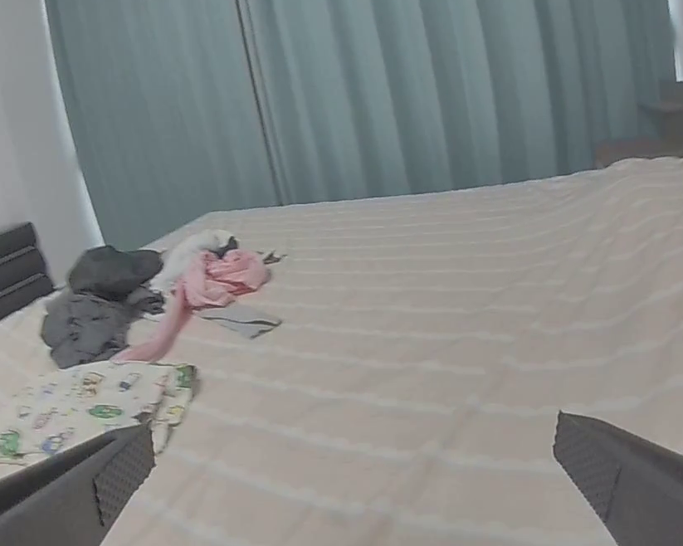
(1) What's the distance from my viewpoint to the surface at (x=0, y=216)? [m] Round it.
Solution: About 2.24 meters from the camera.
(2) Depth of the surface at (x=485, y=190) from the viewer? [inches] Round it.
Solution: Maybe 53 inches.
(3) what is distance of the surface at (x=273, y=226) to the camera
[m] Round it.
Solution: 1.48 meters or so.
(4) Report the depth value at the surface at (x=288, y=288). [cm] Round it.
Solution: Roughly 95 centimeters from the viewpoint.
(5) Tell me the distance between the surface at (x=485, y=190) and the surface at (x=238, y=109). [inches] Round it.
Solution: Straight line: 49 inches.
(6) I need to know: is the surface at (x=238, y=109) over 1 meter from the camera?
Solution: Yep
